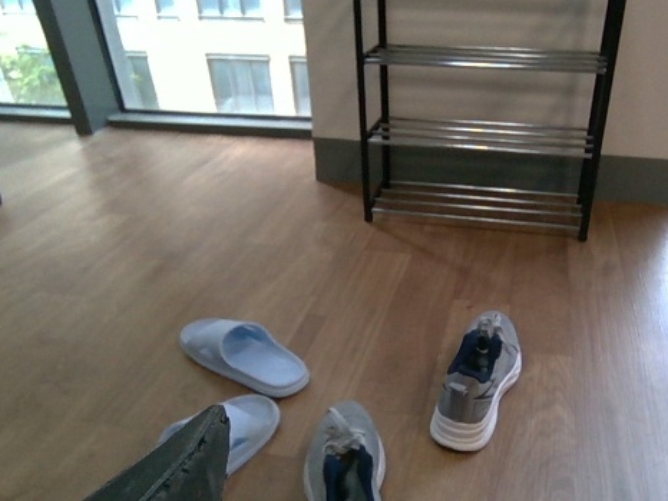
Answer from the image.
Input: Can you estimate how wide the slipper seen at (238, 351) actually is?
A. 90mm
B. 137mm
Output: A
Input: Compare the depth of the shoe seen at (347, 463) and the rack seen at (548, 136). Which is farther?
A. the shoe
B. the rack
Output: B
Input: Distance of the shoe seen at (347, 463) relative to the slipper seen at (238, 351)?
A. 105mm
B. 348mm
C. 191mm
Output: B
